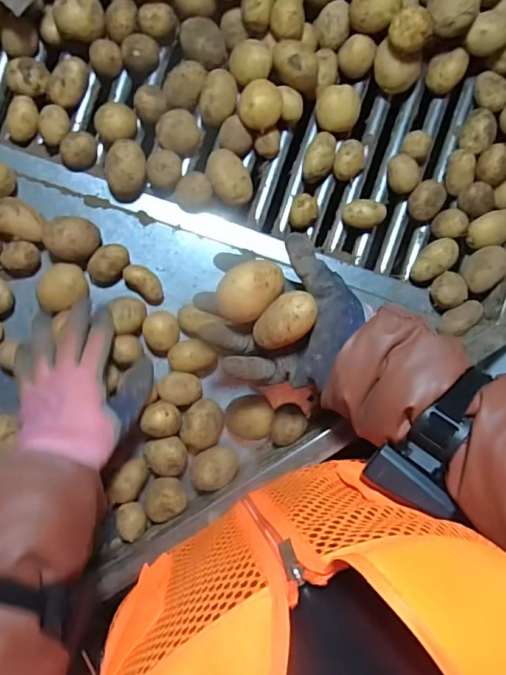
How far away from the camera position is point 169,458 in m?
0.492

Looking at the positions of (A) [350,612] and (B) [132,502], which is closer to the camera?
(A) [350,612]

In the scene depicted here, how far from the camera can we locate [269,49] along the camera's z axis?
1.609 ft

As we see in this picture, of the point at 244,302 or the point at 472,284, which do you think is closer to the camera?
the point at 244,302

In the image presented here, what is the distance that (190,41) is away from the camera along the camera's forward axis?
48.6cm

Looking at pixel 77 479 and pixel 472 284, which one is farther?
pixel 472 284

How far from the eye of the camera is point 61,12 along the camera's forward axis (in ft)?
1.526

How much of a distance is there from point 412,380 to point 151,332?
0.267 m

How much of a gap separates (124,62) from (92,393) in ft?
1.133

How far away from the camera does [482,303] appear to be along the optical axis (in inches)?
21.07

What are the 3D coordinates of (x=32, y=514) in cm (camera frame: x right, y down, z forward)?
(-16.5, 13.2, 35.4)

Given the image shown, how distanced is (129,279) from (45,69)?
232mm

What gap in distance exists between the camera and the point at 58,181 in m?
0.511

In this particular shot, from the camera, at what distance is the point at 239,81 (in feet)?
1.626

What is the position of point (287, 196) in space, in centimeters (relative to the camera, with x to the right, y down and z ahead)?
(3.9, -16.0, 53.5)

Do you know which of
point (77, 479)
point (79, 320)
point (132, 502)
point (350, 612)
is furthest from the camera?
point (132, 502)

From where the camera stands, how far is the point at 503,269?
501 mm

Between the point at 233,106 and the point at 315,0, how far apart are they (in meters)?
0.143

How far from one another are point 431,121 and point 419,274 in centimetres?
18.4

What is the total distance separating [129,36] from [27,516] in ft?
1.531

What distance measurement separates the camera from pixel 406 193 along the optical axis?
20.72 inches

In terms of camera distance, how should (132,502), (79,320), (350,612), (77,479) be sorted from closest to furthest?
(350,612) → (77,479) → (79,320) → (132,502)

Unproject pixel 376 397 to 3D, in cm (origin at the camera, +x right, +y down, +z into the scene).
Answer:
(9.9, 4.8, 37.9)
